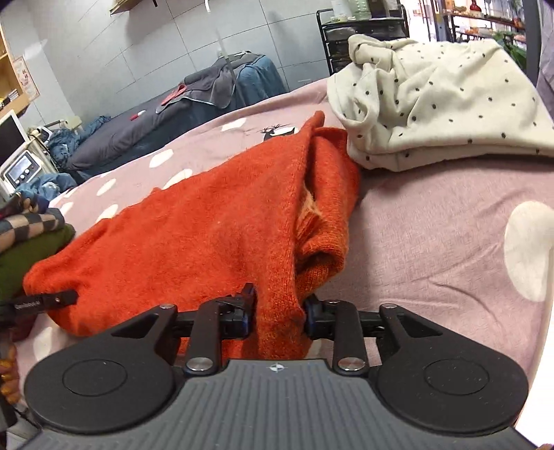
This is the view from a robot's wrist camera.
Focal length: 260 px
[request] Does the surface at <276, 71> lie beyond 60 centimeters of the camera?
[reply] yes
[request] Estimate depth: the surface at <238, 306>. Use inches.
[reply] 3.8
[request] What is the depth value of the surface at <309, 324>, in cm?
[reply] 9.1
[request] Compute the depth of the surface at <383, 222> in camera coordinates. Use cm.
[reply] 16.6
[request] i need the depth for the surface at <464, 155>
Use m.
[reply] 0.151
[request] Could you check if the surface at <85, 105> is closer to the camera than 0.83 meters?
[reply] no
